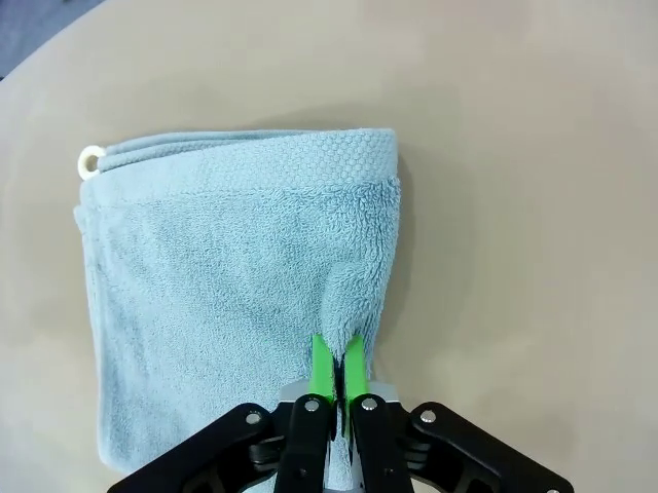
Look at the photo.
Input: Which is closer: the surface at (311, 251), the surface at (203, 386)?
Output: The surface at (311, 251)
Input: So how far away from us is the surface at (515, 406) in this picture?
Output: 15.9 cm
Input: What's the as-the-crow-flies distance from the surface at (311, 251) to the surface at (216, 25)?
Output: 13.3 cm
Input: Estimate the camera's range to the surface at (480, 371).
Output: 16.1 cm
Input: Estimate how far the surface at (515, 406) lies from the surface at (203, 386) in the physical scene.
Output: 15.6 cm
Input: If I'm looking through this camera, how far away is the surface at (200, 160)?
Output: 14.8 cm
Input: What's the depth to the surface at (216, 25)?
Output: 16.5 cm
